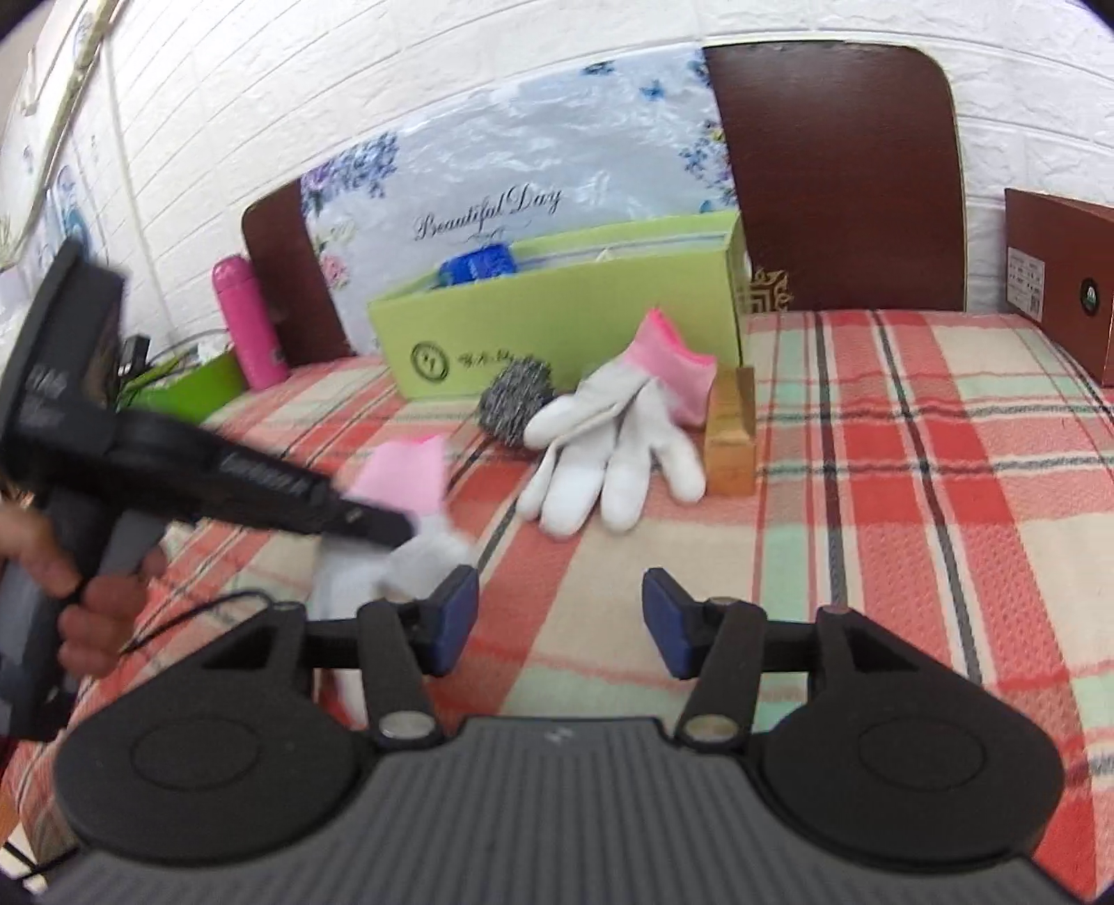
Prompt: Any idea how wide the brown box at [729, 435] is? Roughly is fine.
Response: approximately 23 mm

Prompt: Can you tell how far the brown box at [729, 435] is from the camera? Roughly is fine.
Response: approximately 221 mm

